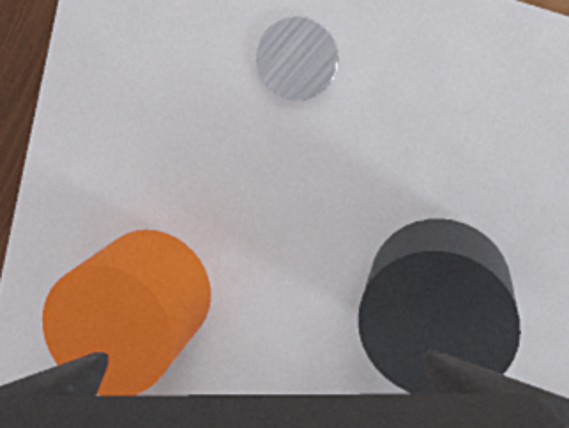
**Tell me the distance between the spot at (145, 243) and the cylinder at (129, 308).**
Straight line: 25 millimeters.

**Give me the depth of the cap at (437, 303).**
Somewhere near 183 millimeters.

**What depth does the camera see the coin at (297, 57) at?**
About 199 millimeters.

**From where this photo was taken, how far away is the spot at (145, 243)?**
I'd say 217 millimeters.

